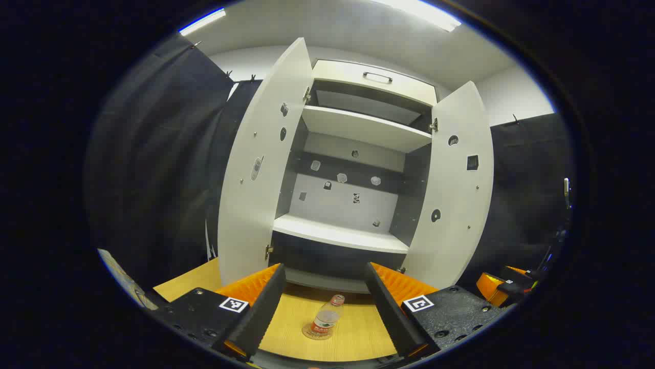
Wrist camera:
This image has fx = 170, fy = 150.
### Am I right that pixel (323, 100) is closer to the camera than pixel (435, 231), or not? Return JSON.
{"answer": false}

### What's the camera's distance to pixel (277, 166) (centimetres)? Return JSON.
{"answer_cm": 42.1}

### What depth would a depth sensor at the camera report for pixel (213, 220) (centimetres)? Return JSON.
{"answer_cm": 87.7}

